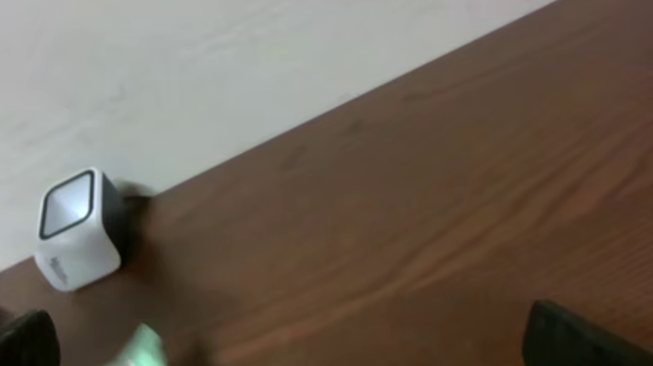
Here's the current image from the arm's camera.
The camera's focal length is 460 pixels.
From this vantage point, how far off is the spot at column 468, row 113? Give it in mm. 476 mm.
how far the spot at column 468, row 113 from the spot at column 100, row 198
Give it in mm. 400 mm.
What distance separates the spot at column 582, row 306 from the camera? Give it in mm. 268 mm.
For my depth test, please say which of the spot at column 206, row 292 and the spot at column 100, row 198 is the farther object. The spot at column 100, row 198.
I'd like the distance from the camera to the spot at column 99, row 32. Give it in mm. 500 mm.
Is the spot at column 472, row 37 more in the foreground than the spot at column 620, row 239? Nope.
The spot at column 582, row 306 from the spot at column 620, row 239, distance? Give it in mm. 56 mm.
